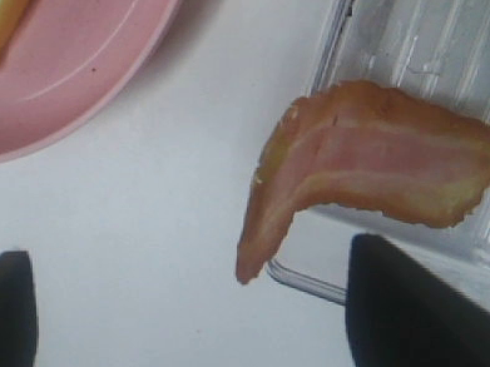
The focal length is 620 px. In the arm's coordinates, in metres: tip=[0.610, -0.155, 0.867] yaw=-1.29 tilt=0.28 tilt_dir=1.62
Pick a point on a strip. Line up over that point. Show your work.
Strip: pixel (367, 147)
Going straight down, the gripper lands at: (261, 115)
Gap right in the picture ≈ 0.038 m
Gap up in the picture ≈ -0.002 m
Picture right, in the arm's axes = (cos(yaw), sin(yaw)) = (cos(-1.29), sin(-1.29)) = (0.277, -0.961)
Picture up, in the arm's axes = (-sin(yaw), cos(yaw)) = (0.961, 0.277)
Move = gap right × picture right + gap up × picture up = 0.038 × (0.277, -0.961) + (-0.002) × (0.961, 0.277) = (0.009, -0.037) m
Goal = tip + move = (0.610, -0.155) + (0.009, -0.037) = (0.619, -0.192) m
Distance to move = √(0.009² + (-0.037)²) = 0.038 m
Lined up before the move (within 0.02 m)? 0.038 ≥ 0.02, so no
